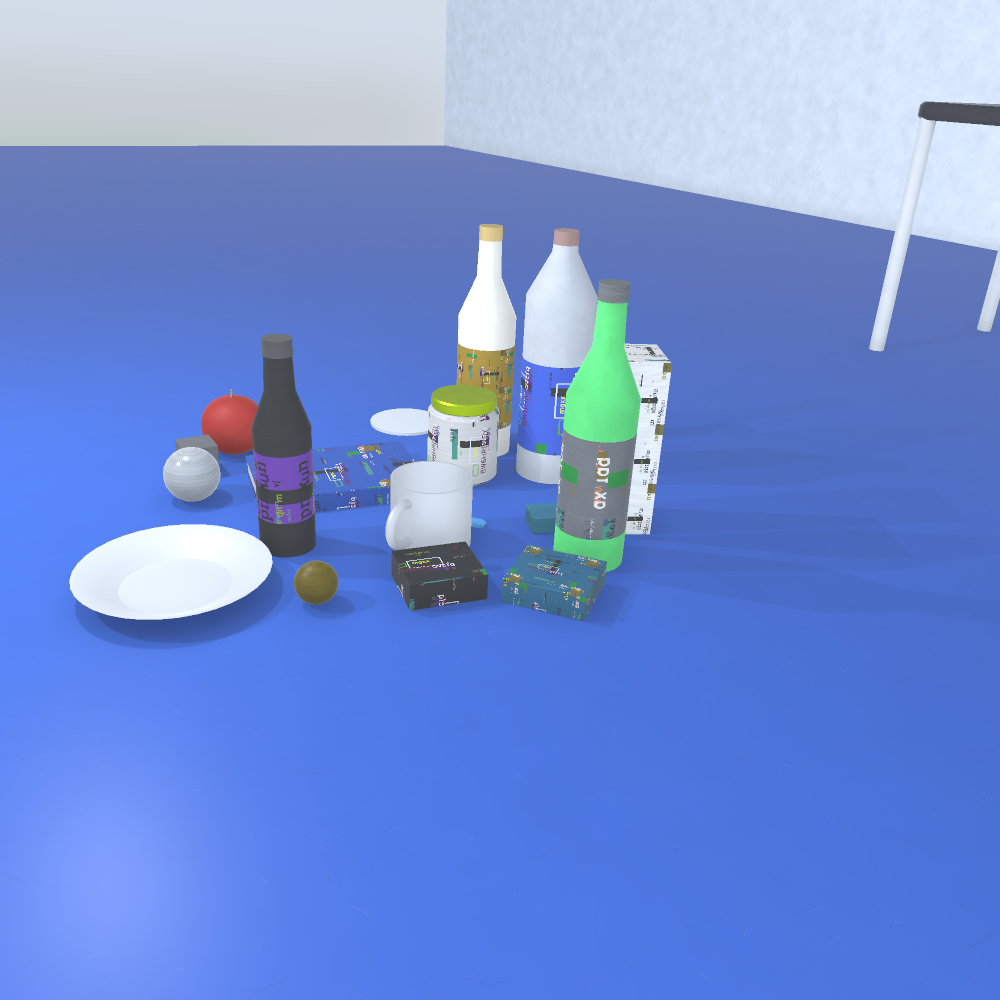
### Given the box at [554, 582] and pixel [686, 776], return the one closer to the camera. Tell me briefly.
Pixel [686, 776].

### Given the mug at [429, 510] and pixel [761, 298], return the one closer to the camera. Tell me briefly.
The mug at [429, 510].

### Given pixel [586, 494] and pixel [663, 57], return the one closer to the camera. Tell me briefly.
Pixel [586, 494].

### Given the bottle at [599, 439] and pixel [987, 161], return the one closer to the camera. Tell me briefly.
The bottle at [599, 439].

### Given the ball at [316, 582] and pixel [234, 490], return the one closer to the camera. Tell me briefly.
The ball at [316, 582].

